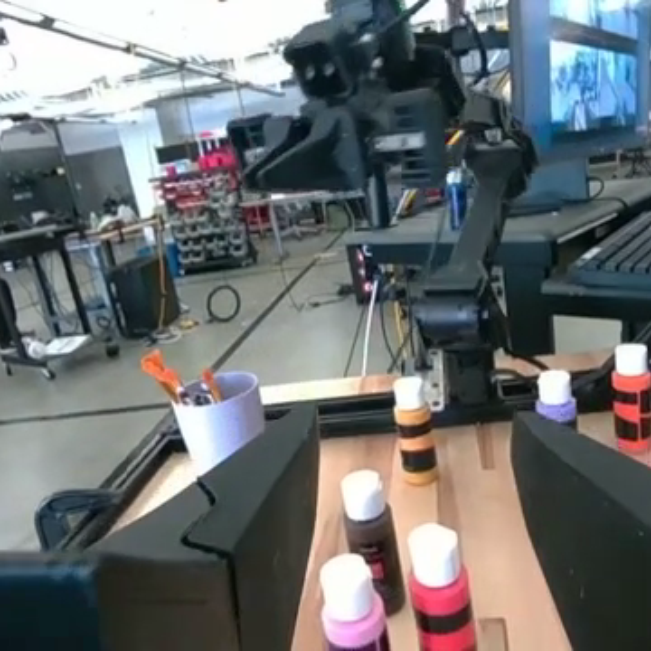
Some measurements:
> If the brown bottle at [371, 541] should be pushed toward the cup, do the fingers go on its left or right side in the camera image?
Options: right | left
right
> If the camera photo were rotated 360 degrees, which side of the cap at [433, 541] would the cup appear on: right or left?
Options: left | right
left
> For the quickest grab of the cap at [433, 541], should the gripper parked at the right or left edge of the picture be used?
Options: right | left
right
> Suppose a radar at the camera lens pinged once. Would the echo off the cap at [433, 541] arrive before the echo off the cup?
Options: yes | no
yes
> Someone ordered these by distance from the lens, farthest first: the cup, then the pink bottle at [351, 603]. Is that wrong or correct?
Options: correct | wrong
correct
